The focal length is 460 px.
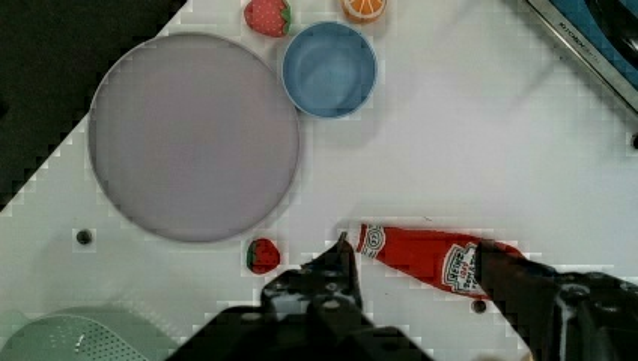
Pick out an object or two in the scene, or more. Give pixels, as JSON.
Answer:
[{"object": "ketchup bottle", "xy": [428, 254]}]

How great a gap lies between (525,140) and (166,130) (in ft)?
1.46

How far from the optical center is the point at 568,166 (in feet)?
1.90

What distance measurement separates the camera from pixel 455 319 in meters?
0.58

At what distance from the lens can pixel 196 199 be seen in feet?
1.88

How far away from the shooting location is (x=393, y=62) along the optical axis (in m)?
0.58

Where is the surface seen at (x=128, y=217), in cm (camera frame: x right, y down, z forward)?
(-23.8, 5.0, 56.4)

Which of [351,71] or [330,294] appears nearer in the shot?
[330,294]

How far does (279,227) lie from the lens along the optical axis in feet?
1.88

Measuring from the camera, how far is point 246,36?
0.58 meters

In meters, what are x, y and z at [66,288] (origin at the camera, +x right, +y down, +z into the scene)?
(-0.318, 0.138, 0.575)

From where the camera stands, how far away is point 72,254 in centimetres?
57.7

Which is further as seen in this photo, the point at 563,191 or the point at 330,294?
the point at 563,191

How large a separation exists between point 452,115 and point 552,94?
127 millimetres

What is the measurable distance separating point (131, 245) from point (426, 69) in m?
0.42

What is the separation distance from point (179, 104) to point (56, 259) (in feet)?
0.80

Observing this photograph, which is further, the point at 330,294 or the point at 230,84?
the point at 230,84

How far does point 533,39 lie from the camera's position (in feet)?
1.91
